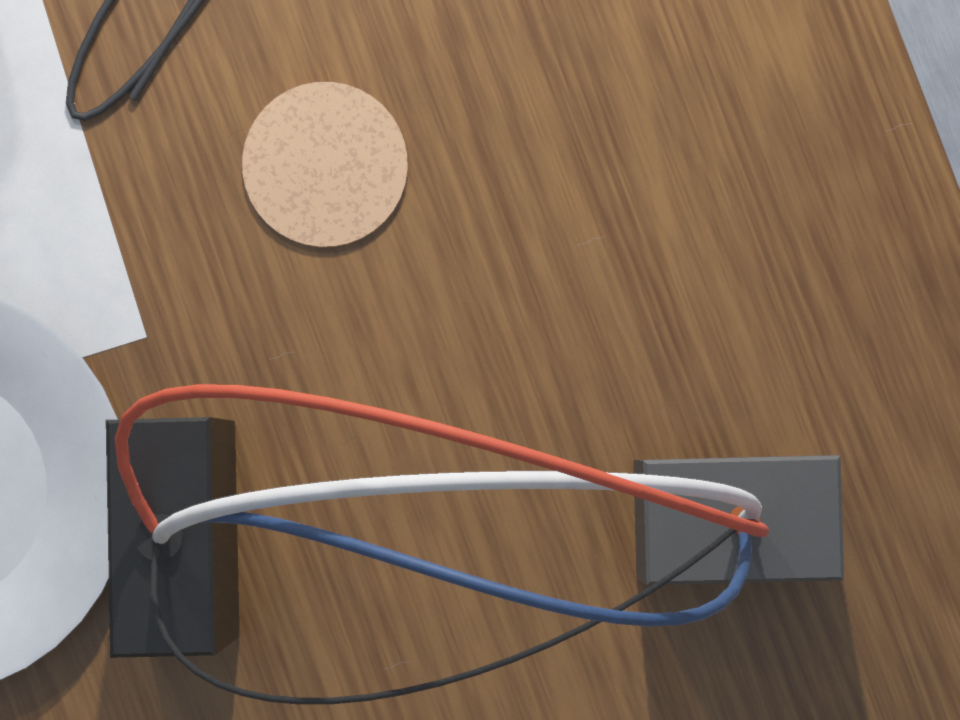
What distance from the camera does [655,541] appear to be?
1363mm

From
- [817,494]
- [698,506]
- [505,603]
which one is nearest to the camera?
[698,506]

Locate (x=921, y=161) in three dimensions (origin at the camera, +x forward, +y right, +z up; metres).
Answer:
(1.461, 0.249, 0.112)

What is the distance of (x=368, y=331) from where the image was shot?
1.457m

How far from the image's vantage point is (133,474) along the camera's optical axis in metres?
1.289

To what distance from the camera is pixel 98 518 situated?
1.438 metres

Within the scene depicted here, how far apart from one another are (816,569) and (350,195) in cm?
33.5

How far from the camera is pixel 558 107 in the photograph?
1.462 metres

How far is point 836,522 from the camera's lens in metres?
1.363

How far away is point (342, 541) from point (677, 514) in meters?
0.246

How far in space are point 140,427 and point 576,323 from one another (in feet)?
0.897

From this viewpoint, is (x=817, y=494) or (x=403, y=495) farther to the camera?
(x=403, y=495)

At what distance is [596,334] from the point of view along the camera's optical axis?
145.7cm

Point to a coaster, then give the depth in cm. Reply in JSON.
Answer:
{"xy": [324, 164], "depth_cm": 145.7}

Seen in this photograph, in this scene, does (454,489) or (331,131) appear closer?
(454,489)

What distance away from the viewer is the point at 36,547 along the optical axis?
144.7 cm

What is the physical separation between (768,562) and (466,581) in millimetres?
257

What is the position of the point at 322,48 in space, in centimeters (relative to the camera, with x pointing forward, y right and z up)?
(146.3, -8.9, 17.6)
